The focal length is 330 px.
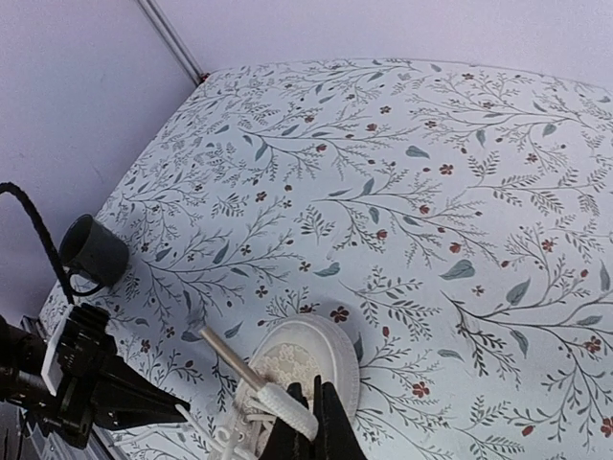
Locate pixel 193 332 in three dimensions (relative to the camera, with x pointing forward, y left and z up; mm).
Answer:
(351, 132, -121)

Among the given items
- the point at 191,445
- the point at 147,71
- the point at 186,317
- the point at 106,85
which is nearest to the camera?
the point at 191,445

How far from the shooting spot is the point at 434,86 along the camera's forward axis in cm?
42.8

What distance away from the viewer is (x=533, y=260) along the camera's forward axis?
0.845 ft

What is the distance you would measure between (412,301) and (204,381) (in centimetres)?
23.0

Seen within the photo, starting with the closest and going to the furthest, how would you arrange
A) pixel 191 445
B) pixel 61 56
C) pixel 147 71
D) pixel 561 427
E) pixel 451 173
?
pixel 561 427
pixel 191 445
pixel 451 173
pixel 61 56
pixel 147 71

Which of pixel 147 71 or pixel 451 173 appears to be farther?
pixel 147 71

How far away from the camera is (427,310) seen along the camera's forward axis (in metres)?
0.28

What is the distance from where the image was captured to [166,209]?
1.624 feet

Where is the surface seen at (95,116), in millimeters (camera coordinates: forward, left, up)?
(590, 471, 247)

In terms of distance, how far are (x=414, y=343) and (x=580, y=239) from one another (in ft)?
0.65

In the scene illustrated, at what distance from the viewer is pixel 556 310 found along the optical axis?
0.23 meters

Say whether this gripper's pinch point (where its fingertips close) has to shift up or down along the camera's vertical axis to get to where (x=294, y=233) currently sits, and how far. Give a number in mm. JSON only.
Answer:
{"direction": "up", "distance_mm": 46}

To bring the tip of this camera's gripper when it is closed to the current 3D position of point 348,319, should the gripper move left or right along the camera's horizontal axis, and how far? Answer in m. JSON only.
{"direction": "right", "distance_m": 0.037}

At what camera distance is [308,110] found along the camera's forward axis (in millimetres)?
495

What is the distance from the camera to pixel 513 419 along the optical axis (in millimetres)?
196

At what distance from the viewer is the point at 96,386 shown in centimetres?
18.6

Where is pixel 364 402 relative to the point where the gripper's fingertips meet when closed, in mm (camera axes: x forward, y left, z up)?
(158, -47, -98)

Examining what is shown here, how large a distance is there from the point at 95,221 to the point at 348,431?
480mm

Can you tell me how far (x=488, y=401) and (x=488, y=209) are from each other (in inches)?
7.37

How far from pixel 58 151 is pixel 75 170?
5.8cm

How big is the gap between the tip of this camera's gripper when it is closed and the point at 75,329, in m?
0.15

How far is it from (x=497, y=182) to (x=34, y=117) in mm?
796

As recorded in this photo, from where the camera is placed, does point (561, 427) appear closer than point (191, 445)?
Yes

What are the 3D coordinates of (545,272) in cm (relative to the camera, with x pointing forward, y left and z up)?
(24.6, -22.0, -4.1)

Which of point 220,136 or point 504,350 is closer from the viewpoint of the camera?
point 504,350

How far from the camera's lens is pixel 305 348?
0.804 feet
